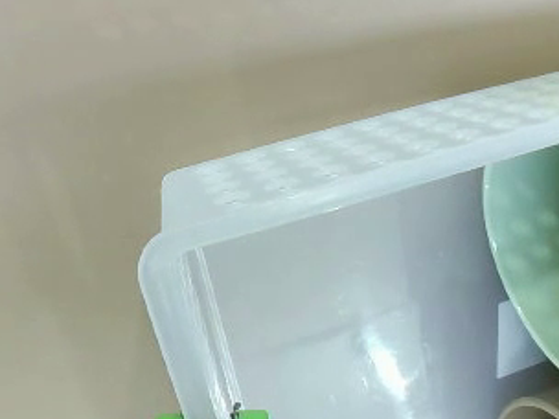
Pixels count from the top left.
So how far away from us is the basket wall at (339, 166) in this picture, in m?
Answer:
0.150 meters.
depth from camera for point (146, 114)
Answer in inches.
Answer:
8.7 inches.
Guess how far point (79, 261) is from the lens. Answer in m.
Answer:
0.234 meters.
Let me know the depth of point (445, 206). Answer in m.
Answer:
0.230 meters.
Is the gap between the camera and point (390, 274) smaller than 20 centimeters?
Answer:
No.
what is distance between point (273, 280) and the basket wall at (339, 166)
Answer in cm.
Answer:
8.9 centimeters.
